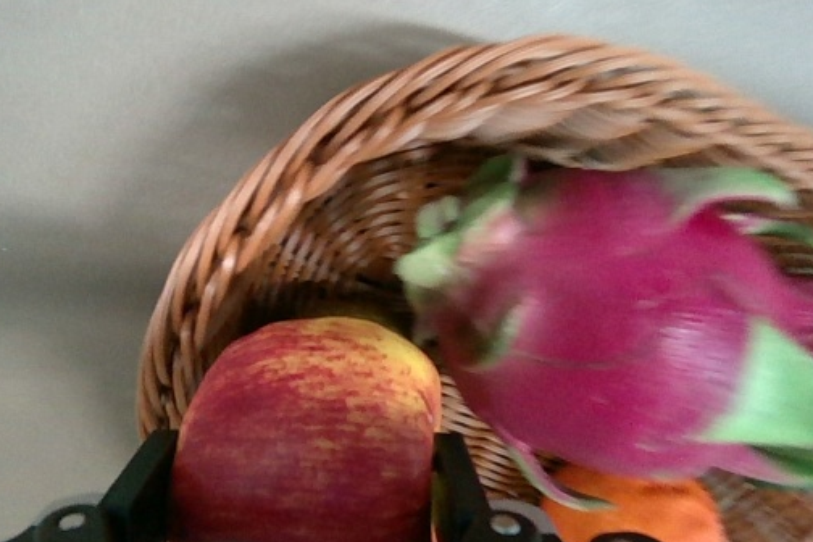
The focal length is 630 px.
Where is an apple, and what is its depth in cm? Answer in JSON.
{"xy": [299, 499], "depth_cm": 12.3}
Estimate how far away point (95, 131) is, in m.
0.22
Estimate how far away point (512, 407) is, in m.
0.19
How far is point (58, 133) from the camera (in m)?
0.21
